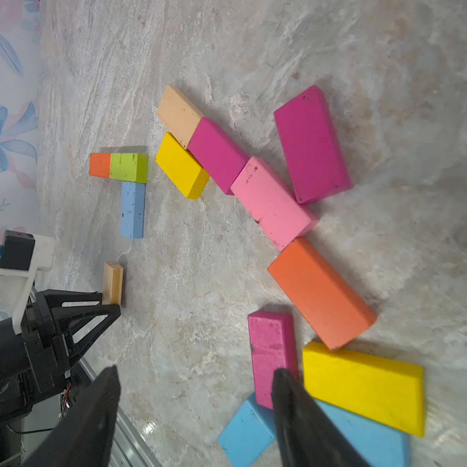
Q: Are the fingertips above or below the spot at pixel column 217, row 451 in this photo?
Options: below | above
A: above
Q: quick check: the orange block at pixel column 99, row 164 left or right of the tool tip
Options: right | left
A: left
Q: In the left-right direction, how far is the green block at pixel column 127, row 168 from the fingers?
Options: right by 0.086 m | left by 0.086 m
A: left by 0.086 m
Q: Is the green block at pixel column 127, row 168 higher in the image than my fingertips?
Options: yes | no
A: yes
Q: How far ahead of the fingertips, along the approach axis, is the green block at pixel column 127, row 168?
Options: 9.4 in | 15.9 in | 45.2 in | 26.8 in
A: 9.4 in
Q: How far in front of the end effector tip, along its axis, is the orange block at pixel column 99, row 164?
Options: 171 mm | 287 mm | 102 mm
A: 287 mm
